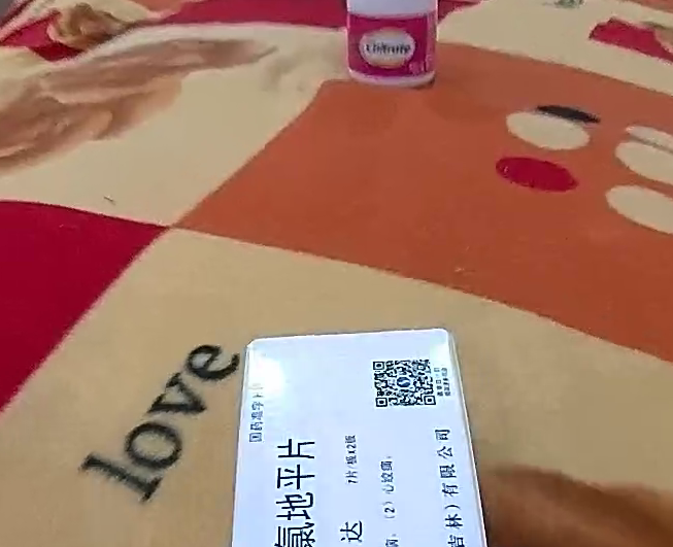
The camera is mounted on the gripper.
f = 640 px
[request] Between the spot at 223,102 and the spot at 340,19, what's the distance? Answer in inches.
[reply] 6.6 in
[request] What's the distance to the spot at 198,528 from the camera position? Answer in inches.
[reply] 5.7 in or so.
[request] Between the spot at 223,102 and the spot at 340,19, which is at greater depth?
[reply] I think the spot at 340,19.
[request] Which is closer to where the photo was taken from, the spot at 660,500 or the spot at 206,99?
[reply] I'd say the spot at 660,500.
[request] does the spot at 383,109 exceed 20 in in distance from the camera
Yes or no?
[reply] no
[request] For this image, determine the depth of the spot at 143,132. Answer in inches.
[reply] It's roughly 12.5 in from the lens.
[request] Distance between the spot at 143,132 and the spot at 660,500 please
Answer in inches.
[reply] It's about 11.3 in.
